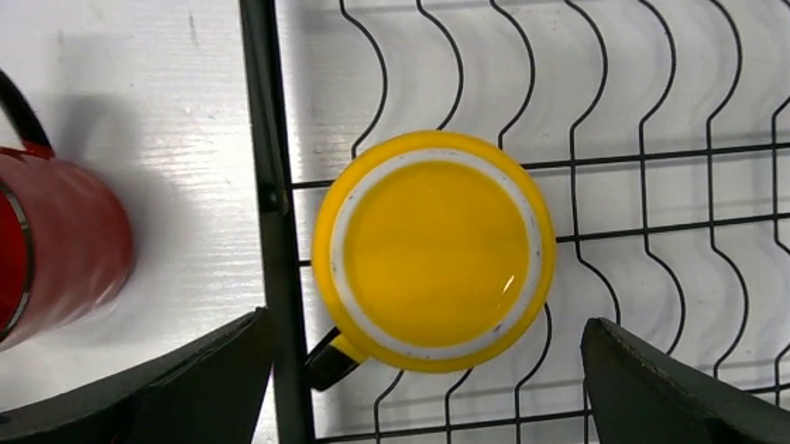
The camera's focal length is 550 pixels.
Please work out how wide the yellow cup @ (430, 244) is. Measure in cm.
8.1
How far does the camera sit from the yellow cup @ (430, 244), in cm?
18.5
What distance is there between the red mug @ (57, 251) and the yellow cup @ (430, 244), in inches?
5.8
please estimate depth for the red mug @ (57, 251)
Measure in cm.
21.2
